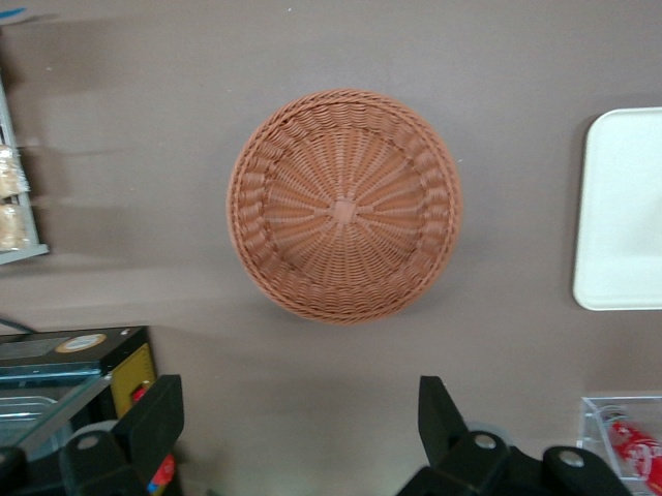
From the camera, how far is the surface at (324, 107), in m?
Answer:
About 0.487 m
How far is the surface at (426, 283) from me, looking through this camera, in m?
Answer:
About 0.512 m
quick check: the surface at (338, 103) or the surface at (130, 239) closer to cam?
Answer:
The surface at (338, 103)
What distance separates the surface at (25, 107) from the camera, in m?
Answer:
About 0.555 m
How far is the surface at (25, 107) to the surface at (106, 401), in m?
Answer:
About 0.418 m
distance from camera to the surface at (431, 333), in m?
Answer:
About 0.586 m
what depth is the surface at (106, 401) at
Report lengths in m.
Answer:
About 0.506 m
